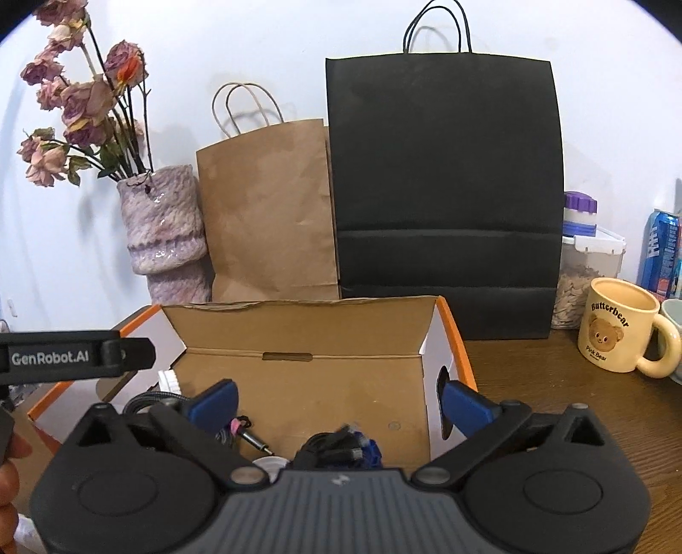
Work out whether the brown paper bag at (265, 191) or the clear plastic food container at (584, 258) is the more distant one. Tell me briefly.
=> the brown paper bag
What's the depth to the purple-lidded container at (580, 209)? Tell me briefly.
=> It's roughly 27.2 cm from the lens.
